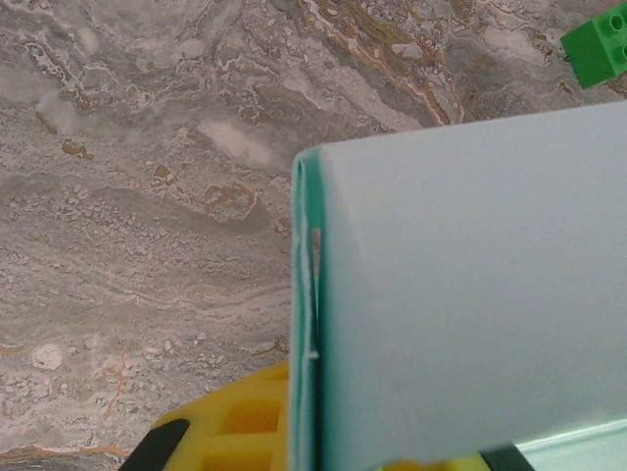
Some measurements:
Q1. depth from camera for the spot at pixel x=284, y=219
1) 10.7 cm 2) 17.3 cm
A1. 2

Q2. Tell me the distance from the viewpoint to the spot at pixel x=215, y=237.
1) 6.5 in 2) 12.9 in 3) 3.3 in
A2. 1

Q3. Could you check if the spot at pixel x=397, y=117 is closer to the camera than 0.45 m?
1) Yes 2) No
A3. 1

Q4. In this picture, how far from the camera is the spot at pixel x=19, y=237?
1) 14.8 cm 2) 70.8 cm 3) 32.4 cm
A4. 1

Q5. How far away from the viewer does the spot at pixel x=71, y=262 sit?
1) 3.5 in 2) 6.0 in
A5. 2

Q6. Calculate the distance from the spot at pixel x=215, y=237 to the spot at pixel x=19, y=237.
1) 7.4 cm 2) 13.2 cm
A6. 1

